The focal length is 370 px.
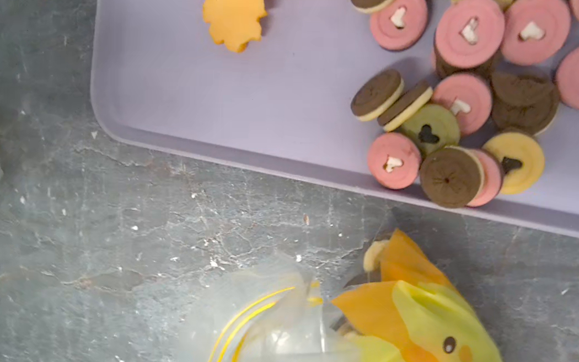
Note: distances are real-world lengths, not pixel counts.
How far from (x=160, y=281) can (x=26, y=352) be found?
0.164 m

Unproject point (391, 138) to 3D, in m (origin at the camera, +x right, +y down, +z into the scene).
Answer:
(0.056, -0.021, 0.207)

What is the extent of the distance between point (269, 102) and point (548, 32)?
15.4cm

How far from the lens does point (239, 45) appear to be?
24.7 cm

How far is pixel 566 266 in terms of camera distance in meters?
0.199

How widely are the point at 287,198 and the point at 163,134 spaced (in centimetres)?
10.4

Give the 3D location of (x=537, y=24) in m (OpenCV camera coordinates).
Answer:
(0.121, -0.070, 0.189)

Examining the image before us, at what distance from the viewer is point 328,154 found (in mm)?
240

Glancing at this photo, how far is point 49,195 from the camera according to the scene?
1.036ft

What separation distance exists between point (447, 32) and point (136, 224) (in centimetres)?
24.1

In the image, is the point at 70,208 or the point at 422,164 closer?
the point at 422,164

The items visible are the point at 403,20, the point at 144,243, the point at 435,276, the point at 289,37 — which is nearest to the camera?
the point at 435,276

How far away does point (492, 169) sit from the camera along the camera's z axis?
0.616ft

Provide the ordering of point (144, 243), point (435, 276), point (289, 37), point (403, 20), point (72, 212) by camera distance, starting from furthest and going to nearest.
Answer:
point (72, 212) → point (144, 243) → point (289, 37) → point (403, 20) → point (435, 276)

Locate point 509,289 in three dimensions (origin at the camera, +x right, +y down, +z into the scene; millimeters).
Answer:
(127, 59, 207)

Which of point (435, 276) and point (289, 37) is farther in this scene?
point (289, 37)

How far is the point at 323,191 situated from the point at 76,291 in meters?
0.227

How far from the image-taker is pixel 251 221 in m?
0.258

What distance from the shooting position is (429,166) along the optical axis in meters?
0.199

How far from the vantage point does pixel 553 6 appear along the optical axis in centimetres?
18.5

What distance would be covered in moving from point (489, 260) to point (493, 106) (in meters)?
0.080

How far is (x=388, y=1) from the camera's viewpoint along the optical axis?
21.6cm
